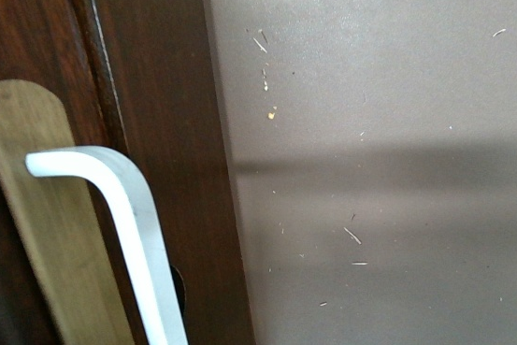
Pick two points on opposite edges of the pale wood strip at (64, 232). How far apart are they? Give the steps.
True size ≈ 2.7 cm
Opposite edges: (24, 245), (98, 223)
Apparent size = sqrt((98 - 24)^2 + (245 - 223)^2) = 77 px
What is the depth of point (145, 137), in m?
0.164
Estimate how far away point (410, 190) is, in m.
0.245
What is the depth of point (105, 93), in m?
0.142
